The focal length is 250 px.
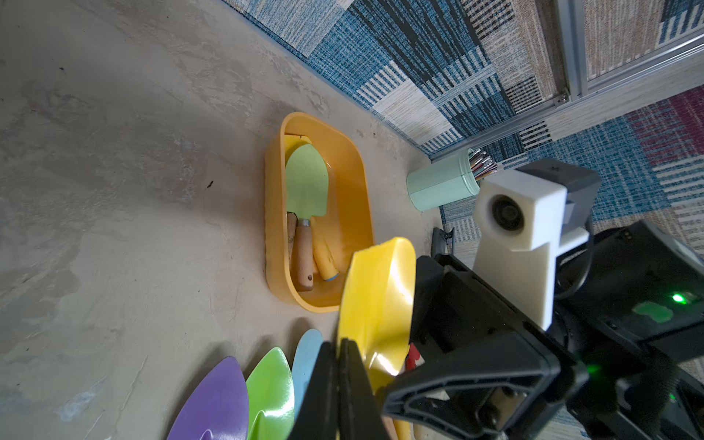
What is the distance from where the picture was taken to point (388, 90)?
59.6 cm

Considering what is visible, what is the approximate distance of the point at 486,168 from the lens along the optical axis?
1.926 feet

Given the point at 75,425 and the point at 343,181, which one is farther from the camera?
the point at 343,181

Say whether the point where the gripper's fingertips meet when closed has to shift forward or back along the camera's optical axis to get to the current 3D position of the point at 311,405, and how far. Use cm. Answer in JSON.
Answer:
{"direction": "back", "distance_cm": 3.3}

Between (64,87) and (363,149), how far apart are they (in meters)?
0.45

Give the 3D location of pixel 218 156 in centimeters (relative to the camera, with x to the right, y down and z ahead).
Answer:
(-14.9, -6.6, 30.3)

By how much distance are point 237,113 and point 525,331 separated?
1.201ft

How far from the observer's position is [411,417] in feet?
0.40

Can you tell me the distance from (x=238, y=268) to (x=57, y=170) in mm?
170

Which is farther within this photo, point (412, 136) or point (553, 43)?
point (412, 136)

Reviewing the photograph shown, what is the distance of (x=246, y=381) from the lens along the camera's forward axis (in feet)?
0.85

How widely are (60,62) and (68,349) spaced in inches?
8.98

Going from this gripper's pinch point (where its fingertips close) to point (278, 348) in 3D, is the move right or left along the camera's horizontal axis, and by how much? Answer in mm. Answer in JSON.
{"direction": "left", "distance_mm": 69}

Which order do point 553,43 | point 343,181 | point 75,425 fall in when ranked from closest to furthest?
point 75,425 < point 343,181 < point 553,43

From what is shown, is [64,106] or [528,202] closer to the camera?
[528,202]

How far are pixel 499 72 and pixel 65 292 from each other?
2.569 ft

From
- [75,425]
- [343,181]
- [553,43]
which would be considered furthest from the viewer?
[553,43]

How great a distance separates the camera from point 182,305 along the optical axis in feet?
0.79

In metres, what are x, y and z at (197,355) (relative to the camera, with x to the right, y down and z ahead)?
(-0.138, 0.129, 0.238)

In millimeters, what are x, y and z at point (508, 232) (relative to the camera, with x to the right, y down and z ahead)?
(84, 9, 123)

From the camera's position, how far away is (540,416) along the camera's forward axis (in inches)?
4.50

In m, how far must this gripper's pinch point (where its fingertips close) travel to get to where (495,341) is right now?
0.08

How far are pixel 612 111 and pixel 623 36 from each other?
16.3cm

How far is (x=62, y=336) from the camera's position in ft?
0.59

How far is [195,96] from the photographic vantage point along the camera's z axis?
0.30 metres

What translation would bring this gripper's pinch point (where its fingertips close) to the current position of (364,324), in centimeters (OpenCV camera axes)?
(0.9, -0.9, 0.2)

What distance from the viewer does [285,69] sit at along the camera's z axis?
429 mm
